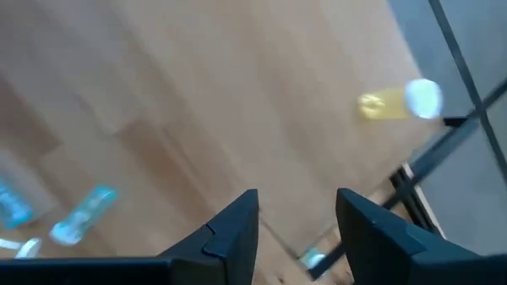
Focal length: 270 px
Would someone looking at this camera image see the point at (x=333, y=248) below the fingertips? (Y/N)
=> Y.
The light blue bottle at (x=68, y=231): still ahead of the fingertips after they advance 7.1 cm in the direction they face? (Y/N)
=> Y
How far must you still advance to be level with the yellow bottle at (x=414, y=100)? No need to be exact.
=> Something like 9 cm.
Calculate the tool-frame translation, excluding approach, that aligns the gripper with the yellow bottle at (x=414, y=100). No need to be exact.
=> That's 8 cm to the right and 2 cm up.
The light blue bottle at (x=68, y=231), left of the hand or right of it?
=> For the light blue bottle at (x=68, y=231), it's left.
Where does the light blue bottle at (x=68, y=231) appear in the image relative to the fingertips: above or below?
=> The light blue bottle at (x=68, y=231) appears below the fingertips in the image.
